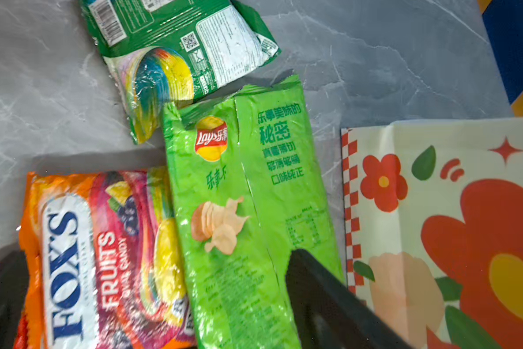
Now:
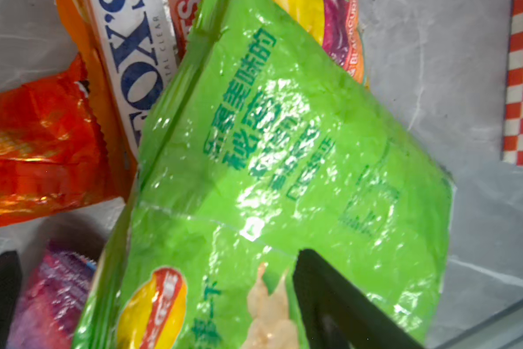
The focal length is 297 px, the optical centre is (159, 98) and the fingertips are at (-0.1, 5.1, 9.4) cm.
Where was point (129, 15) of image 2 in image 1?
[65, 238]
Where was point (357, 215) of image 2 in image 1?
out of view
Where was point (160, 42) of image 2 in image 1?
[83, 259]
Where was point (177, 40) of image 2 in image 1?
[95, 259]
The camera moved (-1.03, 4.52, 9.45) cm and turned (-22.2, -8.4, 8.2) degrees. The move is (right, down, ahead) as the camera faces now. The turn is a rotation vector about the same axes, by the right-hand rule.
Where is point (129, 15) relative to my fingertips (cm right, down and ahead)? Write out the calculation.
Same point in image 1: (65, 238)
Lens distortion: small, but non-square pixels can throw off triangulation
Depth by eye ≈ 13.1 cm
Right of the camera ≈ -1.3 cm
Down from the camera ≈ -3.4 cm
Offset = (right, down, depth) − fingertips = (-1.3, -3.4, 13.1) − (-0.1, 5.1, 9.4) = (-1.2, -8.5, 3.7) cm
If I closed now, would that point be between the fingertips? no
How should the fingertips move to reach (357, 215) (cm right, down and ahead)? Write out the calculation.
Same point in image 1: out of view, so can't triangulate
Depth by eye ≈ 13.7 cm
Right of the camera ≈ 9.2 cm
Down from the camera ≈ 5.1 cm
Offset = (right, down, depth) − fingertips = (9.2, 5.1, 13.7) − (-0.1, 5.1, 9.4) = (9.3, 0.0, 4.3) cm
If I closed now, would that point be between the fingertips? no
